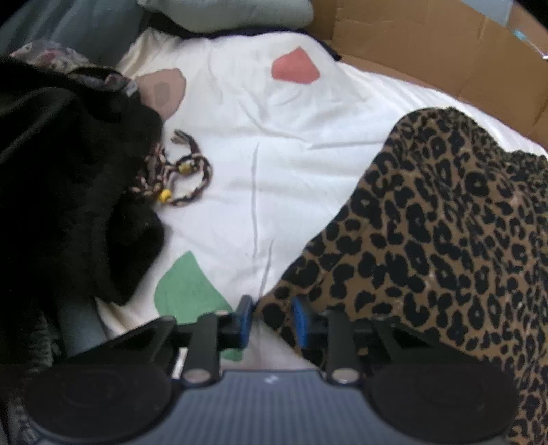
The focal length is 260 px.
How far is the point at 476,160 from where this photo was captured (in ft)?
0.56

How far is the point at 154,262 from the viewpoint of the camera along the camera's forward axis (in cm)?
18.4

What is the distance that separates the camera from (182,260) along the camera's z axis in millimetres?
183

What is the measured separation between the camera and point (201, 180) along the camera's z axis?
20.5 centimetres

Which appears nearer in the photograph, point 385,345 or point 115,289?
point 385,345

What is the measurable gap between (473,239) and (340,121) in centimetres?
18.1

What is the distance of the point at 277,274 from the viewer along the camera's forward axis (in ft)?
0.58

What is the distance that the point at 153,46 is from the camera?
258mm

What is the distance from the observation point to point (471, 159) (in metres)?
0.17

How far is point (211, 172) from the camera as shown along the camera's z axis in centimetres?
21.2

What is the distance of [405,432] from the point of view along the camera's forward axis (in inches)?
1.36

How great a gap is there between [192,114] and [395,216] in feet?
0.72

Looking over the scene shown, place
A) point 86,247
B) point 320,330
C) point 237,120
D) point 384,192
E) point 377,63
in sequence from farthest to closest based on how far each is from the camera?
1. point 377,63
2. point 237,120
3. point 384,192
4. point 86,247
5. point 320,330

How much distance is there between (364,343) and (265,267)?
105 mm

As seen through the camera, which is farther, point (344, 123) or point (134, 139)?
point (344, 123)

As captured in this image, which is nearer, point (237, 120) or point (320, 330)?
point (320, 330)

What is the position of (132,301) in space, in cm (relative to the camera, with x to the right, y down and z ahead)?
(-10.3, 4.7, 17.1)

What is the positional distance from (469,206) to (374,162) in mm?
110

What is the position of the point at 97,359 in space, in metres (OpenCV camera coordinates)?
(-0.050, 0.036, 0.057)

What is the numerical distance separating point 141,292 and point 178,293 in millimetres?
32

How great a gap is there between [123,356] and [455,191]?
264 millimetres

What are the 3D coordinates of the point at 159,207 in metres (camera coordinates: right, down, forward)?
(-0.091, -0.027, 0.201)

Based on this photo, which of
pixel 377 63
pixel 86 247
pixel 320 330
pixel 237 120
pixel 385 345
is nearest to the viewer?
pixel 385 345
